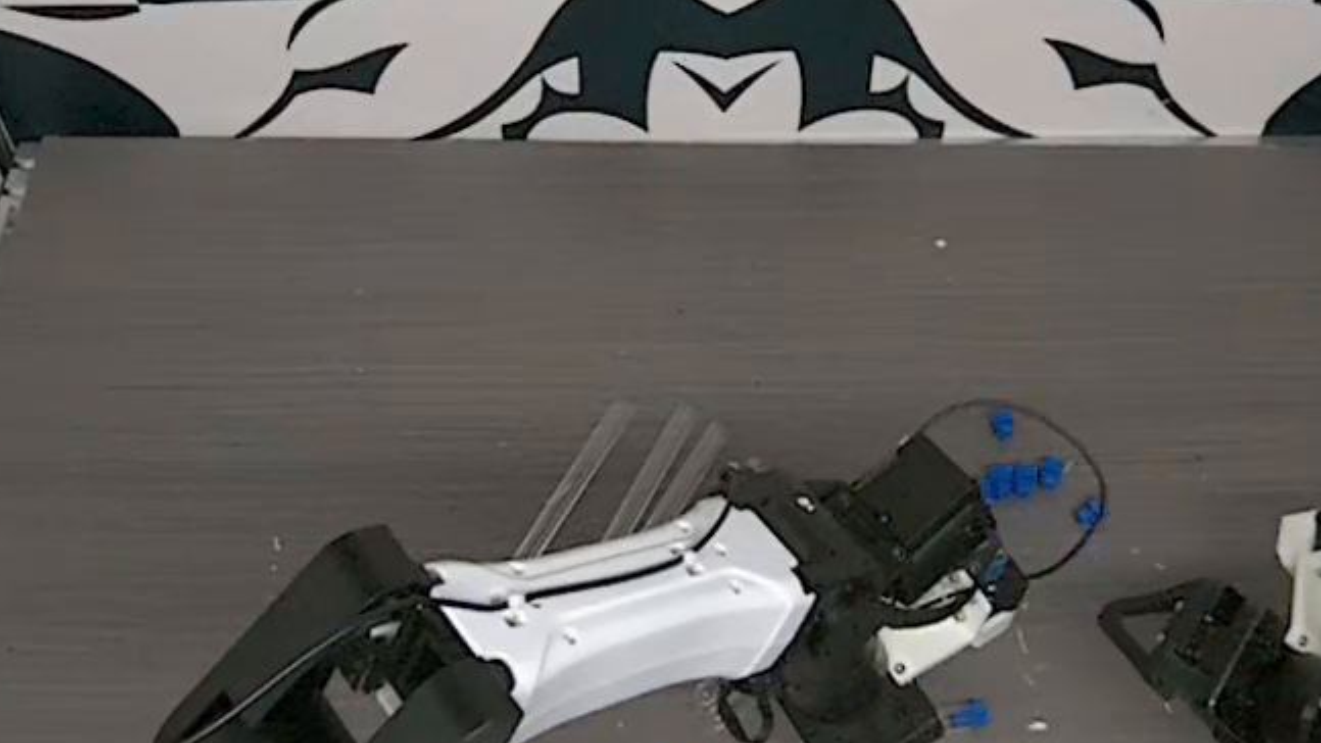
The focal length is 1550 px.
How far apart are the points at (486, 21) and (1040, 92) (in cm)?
44.9
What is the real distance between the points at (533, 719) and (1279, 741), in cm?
45.2
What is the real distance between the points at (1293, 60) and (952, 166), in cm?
27.9
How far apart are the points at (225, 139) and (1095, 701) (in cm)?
80.3
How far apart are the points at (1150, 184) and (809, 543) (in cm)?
70.8
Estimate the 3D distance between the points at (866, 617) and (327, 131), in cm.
75.7
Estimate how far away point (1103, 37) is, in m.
1.22
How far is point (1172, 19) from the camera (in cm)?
120.5
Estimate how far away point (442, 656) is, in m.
0.53
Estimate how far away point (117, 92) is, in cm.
125.0
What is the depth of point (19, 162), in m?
1.27
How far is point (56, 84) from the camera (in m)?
1.25
